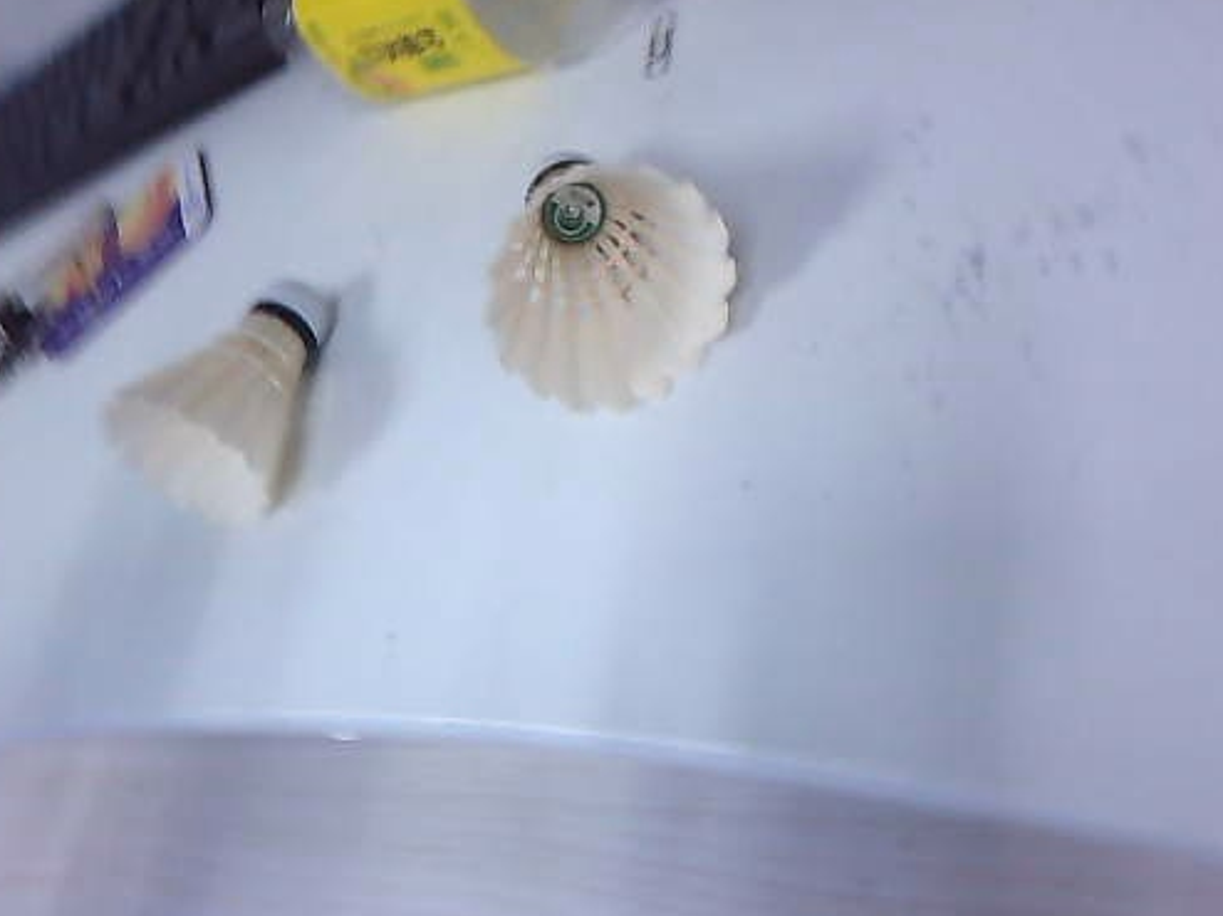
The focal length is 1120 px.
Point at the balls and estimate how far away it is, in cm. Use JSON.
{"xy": [226, 407], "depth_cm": 35.4}
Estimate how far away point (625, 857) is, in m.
0.307
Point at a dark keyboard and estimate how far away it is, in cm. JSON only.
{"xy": [102, 95], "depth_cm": 58.2}
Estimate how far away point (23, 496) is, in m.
0.495
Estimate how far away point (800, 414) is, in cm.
26.1
